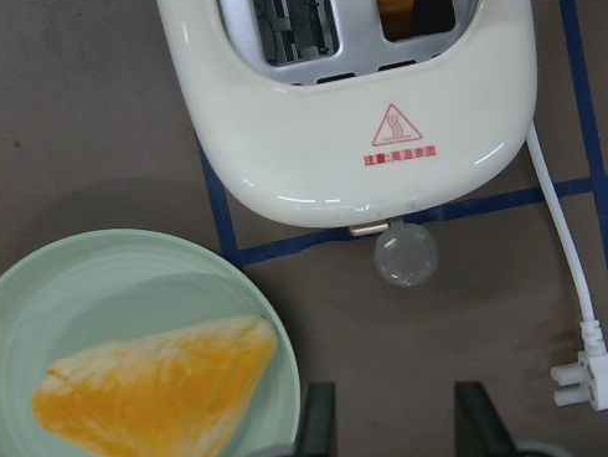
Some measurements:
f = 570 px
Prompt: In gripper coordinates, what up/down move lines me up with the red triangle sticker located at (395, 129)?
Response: 83 mm up

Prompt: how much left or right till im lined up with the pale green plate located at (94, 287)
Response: 168 mm left

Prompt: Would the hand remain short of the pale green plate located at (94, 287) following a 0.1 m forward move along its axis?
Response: yep

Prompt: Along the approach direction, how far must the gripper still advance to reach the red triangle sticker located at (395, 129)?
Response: 47 mm

